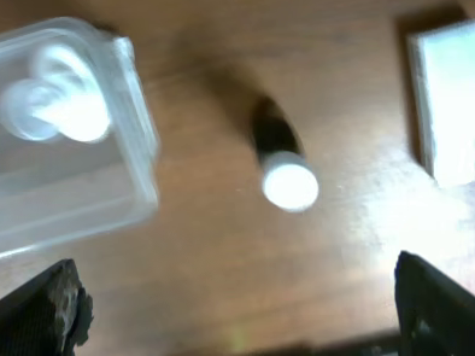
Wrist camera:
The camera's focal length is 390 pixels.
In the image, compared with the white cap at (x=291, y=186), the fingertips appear lower.
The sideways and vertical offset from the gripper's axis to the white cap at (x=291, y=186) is 4.0 centimeters to the right and 5.2 centimeters down.
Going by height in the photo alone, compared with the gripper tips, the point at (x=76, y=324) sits lower.
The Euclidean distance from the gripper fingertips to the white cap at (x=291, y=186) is 14.5 centimeters.
